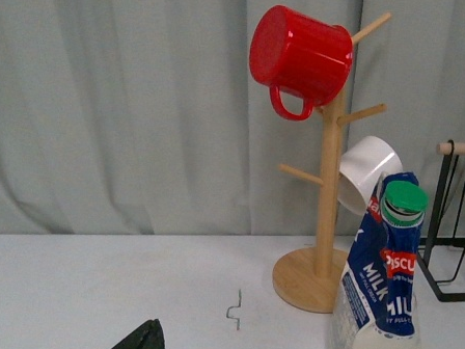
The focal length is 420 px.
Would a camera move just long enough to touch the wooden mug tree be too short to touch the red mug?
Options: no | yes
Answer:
no
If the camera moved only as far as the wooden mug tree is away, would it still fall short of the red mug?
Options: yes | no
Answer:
no
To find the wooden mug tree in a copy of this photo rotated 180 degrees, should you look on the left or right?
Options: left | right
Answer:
left
